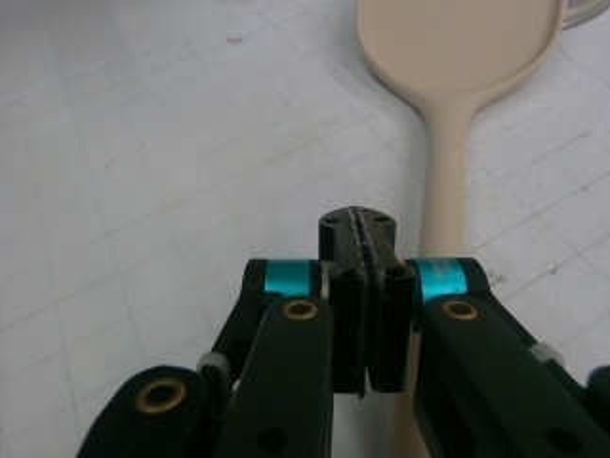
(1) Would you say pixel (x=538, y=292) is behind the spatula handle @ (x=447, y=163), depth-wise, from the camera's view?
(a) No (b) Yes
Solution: a
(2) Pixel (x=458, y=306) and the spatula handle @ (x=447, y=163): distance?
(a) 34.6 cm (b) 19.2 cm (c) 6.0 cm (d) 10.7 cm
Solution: d
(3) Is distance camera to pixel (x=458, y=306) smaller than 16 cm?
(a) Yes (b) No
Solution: a
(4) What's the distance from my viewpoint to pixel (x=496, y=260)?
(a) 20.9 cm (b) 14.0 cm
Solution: b
